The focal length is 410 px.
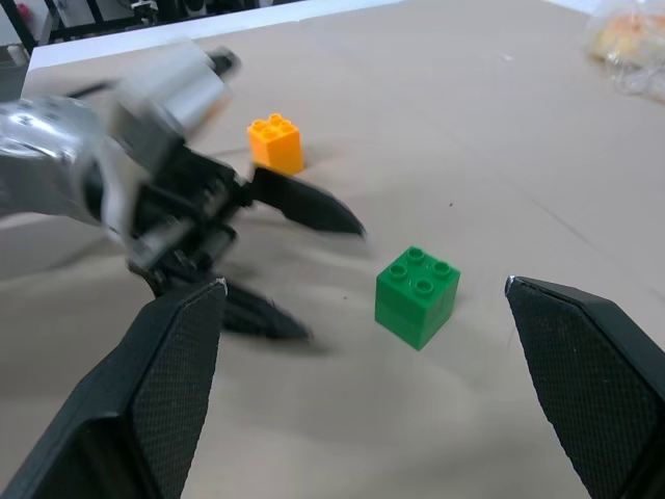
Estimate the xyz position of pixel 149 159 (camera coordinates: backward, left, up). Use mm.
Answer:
(-175, 76, 38)

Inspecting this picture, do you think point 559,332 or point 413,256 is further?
point 413,256

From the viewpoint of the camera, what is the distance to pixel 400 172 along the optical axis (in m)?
0.324

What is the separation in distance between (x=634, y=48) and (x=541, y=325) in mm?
497

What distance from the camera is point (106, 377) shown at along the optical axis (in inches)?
2.40

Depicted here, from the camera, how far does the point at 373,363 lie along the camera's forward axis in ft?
0.680

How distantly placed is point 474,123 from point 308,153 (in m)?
0.157

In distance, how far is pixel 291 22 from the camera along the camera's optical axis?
68.5cm

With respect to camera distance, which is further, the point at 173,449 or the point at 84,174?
the point at 84,174

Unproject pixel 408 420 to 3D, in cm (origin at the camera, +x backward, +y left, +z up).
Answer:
(-18.3, -3.6, -7.6)

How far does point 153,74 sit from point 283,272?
13.1cm

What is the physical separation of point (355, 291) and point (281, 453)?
97 mm

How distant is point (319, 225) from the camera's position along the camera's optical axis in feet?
0.850

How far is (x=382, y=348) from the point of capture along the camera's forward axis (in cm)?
21.3

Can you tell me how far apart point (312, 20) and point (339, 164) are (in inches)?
18.58

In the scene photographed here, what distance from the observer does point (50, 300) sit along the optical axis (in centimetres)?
25.2

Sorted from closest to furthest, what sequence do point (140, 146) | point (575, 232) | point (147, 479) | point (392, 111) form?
point (147, 479)
point (140, 146)
point (575, 232)
point (392, 111)

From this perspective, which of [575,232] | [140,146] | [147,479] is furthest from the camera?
[575,232]

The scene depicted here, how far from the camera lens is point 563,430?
0.079 metres

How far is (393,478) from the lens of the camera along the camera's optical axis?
16.3 cm

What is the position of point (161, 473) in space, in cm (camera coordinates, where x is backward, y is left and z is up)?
(-6.4, 2.6, -3.5)

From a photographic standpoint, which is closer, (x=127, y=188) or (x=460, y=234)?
(x=127, y=188)

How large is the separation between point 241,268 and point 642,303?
0.227 m
